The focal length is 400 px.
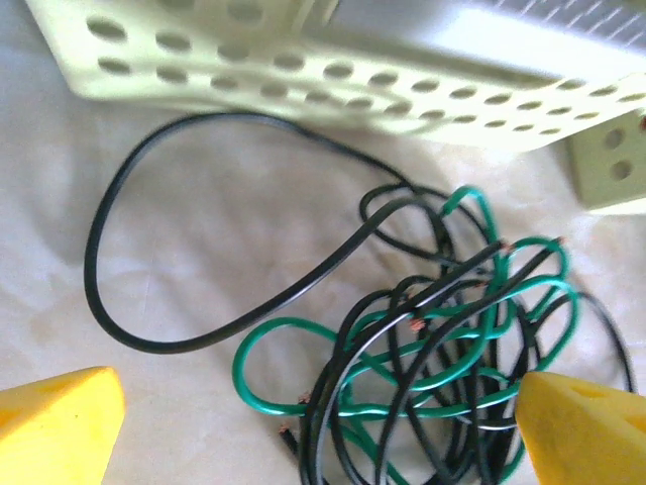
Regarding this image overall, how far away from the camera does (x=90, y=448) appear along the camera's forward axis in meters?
0.083

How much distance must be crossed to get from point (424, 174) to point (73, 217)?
12.8 cm

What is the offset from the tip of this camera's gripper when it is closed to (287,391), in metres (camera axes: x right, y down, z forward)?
(-0.010, 0.013, 0.035)

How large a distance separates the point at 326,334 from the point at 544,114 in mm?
113

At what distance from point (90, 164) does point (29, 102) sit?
0.081 ft

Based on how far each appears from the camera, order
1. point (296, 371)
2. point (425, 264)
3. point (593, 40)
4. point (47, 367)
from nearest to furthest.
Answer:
1. point (593, 40)
2. point (47, 367)
3. point (296, 371)
4. point (425, 264)

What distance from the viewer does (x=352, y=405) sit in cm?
12.5

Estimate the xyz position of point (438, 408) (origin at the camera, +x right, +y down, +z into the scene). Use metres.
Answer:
(0.041, 0.054, 0.131)

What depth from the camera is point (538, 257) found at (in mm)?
133

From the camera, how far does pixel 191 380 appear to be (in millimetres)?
119

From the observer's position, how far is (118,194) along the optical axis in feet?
0.400

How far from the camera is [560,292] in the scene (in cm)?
17.3

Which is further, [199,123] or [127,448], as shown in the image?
[199,123]

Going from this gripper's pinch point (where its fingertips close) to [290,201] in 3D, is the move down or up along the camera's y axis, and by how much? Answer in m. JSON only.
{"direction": "up", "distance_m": 0.050}

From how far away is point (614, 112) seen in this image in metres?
0.145

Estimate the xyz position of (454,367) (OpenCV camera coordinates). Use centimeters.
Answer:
(4.3, 3.8, 12.4)

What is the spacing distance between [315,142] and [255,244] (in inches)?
1.79

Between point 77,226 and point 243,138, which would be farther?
point 243,138

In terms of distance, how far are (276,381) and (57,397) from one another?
0.216ft

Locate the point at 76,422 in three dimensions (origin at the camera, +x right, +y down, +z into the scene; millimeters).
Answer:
(-48, 35, 78)

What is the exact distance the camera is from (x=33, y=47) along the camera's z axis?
121mm

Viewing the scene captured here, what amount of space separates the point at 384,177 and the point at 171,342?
0.098m

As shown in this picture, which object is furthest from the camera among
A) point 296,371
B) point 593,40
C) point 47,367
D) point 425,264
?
point 425,264

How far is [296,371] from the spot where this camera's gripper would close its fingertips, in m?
0.039

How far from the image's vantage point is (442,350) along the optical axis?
14.9 centimetres

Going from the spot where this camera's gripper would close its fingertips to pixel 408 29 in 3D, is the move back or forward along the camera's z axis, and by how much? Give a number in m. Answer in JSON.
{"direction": "back", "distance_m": 0.018}

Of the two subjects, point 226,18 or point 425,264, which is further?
point 425,264
